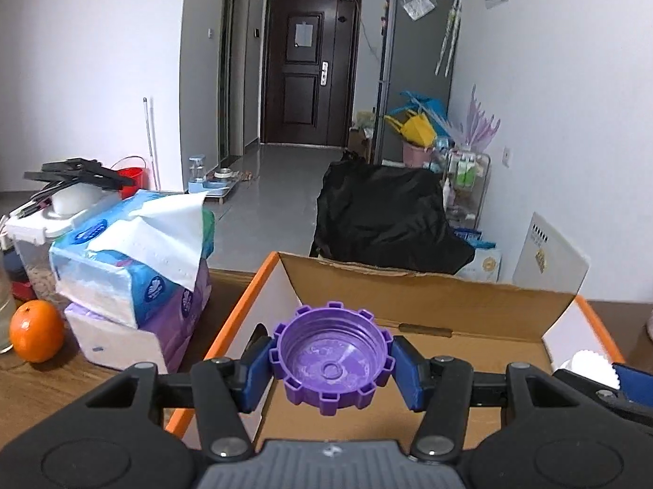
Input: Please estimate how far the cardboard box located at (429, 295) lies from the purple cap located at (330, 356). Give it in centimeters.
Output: 21 cm
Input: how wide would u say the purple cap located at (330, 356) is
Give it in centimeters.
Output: 5 cm
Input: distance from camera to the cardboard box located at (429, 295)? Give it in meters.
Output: 0.34 m
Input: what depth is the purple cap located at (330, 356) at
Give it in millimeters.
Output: 151 mm
